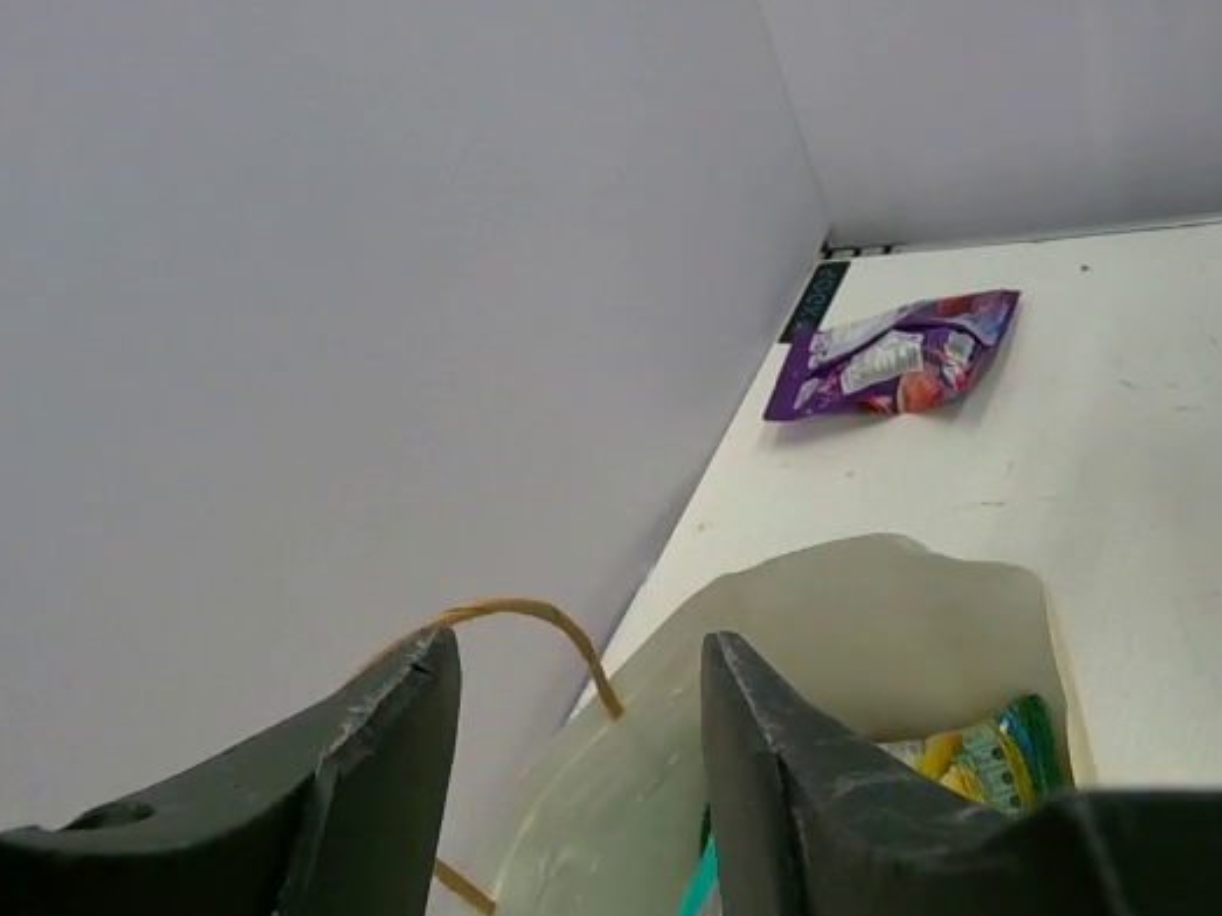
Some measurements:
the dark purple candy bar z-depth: 26 in
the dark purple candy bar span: 7 in
